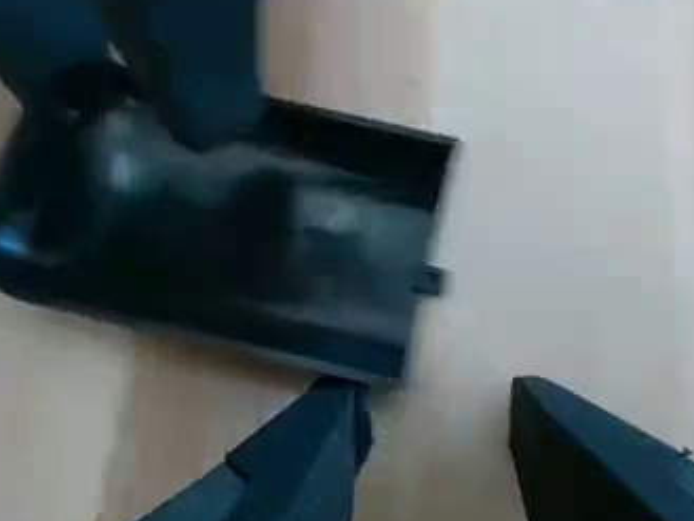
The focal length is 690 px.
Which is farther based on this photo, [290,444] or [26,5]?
[26,5]

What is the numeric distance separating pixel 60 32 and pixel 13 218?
0.107ft

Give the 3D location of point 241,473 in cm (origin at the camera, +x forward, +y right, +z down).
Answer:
(7.0, -1.1, 2.2)

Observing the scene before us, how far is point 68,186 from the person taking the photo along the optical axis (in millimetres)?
113

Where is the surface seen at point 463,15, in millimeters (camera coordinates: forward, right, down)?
(135, 23, -48)

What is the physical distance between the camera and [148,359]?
111 mm

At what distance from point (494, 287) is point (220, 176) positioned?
49 mm

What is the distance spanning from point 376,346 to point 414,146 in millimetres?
34

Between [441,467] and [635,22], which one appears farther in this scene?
[635,22]

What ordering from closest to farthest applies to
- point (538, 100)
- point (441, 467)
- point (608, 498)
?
point (608, 498)
point (441, 467)
point (538, 100)

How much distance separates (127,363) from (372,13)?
80 millimetres

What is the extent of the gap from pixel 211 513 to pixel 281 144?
0.07m

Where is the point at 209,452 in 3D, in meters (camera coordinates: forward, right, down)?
(0.105, -0.021, 0.030)

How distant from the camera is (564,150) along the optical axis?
0.407ft

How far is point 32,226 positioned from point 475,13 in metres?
0.09

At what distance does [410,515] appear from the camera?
101 millimetres

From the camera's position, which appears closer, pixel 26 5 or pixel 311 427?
pixel 311 427

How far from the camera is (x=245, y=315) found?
4.14 inches

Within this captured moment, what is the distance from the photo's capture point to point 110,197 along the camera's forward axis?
0.11m

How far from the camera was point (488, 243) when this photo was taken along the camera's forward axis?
118mm

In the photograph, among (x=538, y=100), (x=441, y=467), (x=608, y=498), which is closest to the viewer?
(x=608, y=498)

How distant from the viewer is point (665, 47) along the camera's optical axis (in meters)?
0.13

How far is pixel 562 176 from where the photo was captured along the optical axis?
0.12 meters
